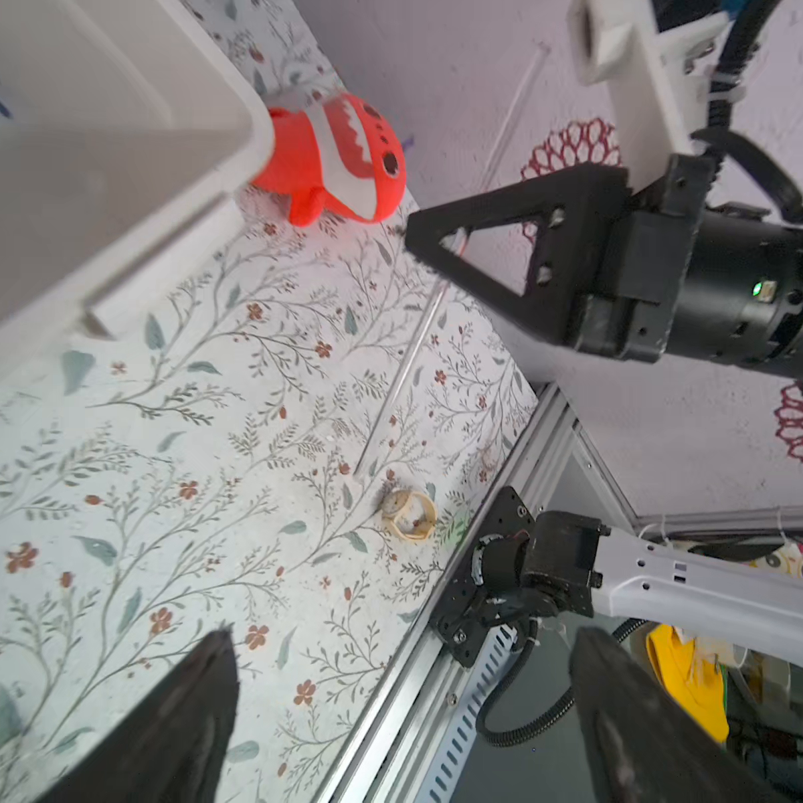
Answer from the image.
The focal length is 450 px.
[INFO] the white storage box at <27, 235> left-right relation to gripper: left
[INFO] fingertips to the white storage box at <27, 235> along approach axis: 28.4 cm
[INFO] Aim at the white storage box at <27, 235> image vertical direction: up
